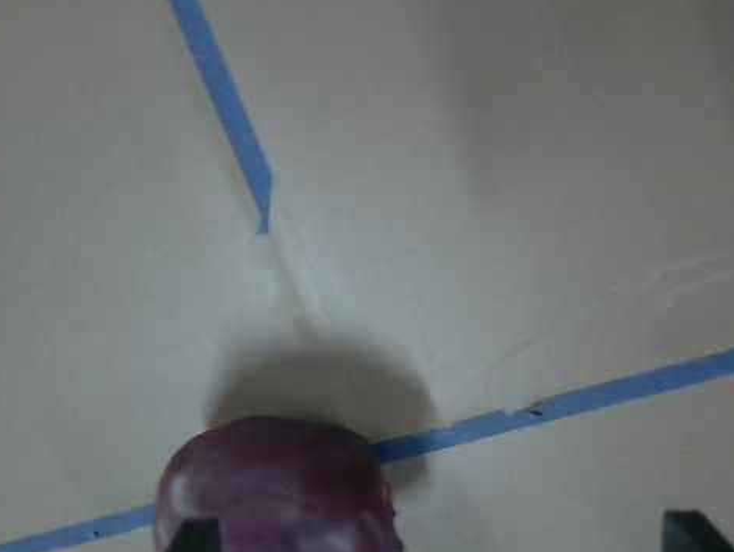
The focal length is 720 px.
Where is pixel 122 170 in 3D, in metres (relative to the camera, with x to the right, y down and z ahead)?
(-0.086, -0.037, 0.258)

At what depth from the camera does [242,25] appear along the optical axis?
0.236 metres

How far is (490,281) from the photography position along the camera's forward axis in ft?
0.827

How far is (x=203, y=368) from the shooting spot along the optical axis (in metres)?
0.280

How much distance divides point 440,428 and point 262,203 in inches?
4.19

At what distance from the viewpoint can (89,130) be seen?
0.836ft

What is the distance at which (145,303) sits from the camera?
27.4 centimetres

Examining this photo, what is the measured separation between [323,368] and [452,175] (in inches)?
3.44

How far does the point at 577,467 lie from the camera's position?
0.271 m

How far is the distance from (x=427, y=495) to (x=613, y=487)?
0.231ft

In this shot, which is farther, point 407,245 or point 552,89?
point 407,245

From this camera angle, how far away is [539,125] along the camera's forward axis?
0.762ft

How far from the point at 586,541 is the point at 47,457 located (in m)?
0.221

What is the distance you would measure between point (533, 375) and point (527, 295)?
0.101 feet

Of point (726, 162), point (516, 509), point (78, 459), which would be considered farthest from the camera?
point (78, 459)

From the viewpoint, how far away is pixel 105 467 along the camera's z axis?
302 mm

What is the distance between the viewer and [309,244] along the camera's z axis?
257mm

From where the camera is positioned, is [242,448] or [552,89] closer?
[552,89]

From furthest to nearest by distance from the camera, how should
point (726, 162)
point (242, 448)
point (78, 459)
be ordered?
point (78, 459) > point (242, 448) > point (726, 162)

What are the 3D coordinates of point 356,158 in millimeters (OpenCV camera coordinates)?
(-4, -40, 244)

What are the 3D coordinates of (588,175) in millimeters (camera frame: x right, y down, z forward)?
(72, -33, 235)

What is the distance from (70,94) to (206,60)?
0.051 m

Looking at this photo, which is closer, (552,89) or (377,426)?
(552,89)
